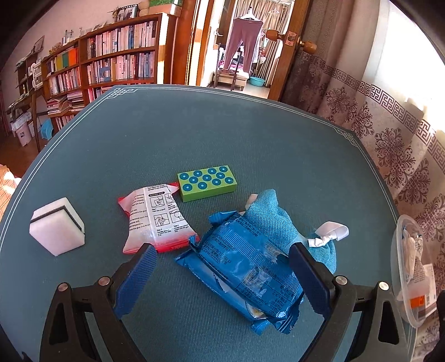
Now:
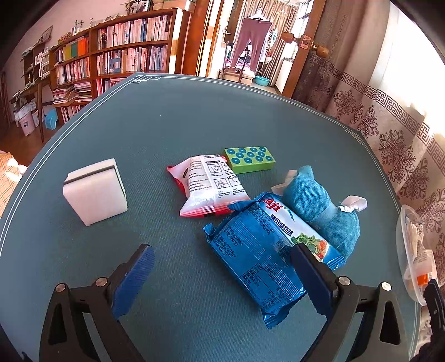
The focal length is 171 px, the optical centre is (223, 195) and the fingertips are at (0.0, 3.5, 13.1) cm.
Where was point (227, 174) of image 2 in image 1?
[170, 208]
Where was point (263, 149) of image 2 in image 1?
[224, 168]
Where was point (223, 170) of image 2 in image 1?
[166, 203]
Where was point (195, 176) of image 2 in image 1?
[135, 213]
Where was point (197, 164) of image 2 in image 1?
[140, 198]
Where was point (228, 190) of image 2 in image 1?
[168, 227]
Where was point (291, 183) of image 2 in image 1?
[244, 215]
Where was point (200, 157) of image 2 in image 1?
[144, 189]
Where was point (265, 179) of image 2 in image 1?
[224, 203]
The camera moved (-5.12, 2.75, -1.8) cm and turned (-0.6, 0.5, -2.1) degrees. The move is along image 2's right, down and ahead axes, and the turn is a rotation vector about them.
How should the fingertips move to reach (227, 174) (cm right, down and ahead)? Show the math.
Match in image 1: (170, 208)
Lens distortion: small
Corrected for the turn = (170, 208) rotated by (0.6, -0.5, 2.1) degrees = (168, 204)
Disparity in x = 168 - 227 = -59 px
Pixels from centre = 168 - 223 = -55 px
Depth = (focal length * move right - pixels from centre * move ahead) / disparity = (171 * (-5.12) - (-55) * (-1.8)) / (-59) = (-875.52 - 99) / (-59) = -974.52 / (-59) = 16.5 cm
Right of the camera = (x - centre x) * depth / focal length = (227 - 223) * 16.5 / 171 = 0.4 cm
Down from the camera = (y - centre y) * depth / focal length = (174 - 195) * 16.5 / 171 = -2.0 cm
From the fingertips = (right, down, depth) - fingertips = (0.4, -2.0, 16.5) - (0.0, 3.5, 13.1) = (0.4, -5.5, 3.4) cm
Would closing now pinch that exact spot? no
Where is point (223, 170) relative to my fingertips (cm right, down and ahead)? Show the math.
Match in image 1: (166, 203)
Lens distortion: small
Corrected for the turn = (166, 203) rotated by (0.6, -0.5, 2.1) degrees = (164, 199)
Disparity in x = 164 - 223 = -59 px
Pixels from centre = 164 - 223 = -59 px
Depth = (focal length * move right - pixels from centre * move ahead) / disparity = (171 * (-5.12) - (-59) * (-1.8)) / (-59) = (-875.52 - 106.2) / (-59) = -981.72 / (-59) = 16.6 cm
Right of the camera = (x - centre x) * depth / focal length = (223 - 223) * 16.6 / 171 = 0.0 cm
Down from the camera = (y - centre y) * depth / focal length = (170 - 195) * 16.6 / 171 = -2.4 cm
From the fingertips = (right, down, depth) - fingertips = (0.0, -2.4, 16.6) - (0.0, 3.5, 13.1) = (0.0, -5.9, 3.5) cm
Would closing now pinch that exact spot? no
